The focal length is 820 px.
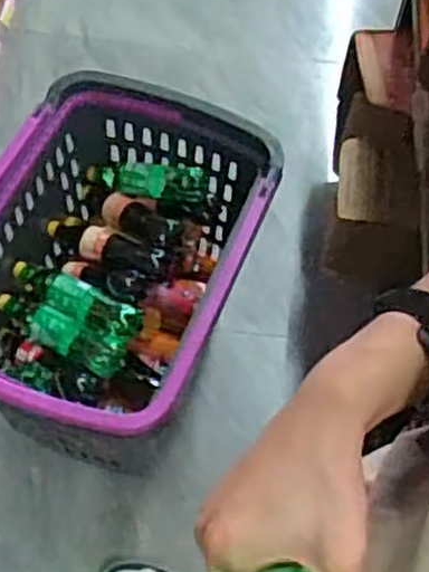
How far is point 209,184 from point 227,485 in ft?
3.79

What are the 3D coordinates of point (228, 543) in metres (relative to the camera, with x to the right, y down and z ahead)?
(0.007, 0.131, 0.426)

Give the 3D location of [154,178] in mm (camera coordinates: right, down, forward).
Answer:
(-113, -206, 1554)

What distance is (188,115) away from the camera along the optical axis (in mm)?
1456

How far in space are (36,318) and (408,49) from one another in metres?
0.96

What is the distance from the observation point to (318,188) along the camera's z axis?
222.6cm

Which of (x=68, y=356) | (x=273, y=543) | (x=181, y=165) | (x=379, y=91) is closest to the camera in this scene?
(x=273, y=543)

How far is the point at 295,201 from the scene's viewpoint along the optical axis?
2.27 meters

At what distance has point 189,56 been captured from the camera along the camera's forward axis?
7.363 feet

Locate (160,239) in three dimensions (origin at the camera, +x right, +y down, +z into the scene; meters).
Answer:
(-0.100, -0.087, 1.516)

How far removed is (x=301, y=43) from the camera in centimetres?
217.9

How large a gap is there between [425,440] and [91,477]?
1.12 m

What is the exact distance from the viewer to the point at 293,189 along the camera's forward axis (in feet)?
7.23

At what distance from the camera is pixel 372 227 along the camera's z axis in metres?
1.53

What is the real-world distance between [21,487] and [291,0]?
1.37 metres

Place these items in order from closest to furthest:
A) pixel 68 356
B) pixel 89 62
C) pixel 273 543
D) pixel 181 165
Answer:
pixel 273 543 → pixel 68 356 → pixel 181 165 → pixel 89 62

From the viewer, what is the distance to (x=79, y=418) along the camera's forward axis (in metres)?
1.14

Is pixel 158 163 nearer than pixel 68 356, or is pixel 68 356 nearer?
pixel 68 356

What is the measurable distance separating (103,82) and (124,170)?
0.626 feet

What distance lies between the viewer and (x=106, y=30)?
2.31 metres

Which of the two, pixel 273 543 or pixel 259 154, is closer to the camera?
pixel 273 543

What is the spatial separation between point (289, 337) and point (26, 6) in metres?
1.16

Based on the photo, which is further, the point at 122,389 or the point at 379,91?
the point at 379,91
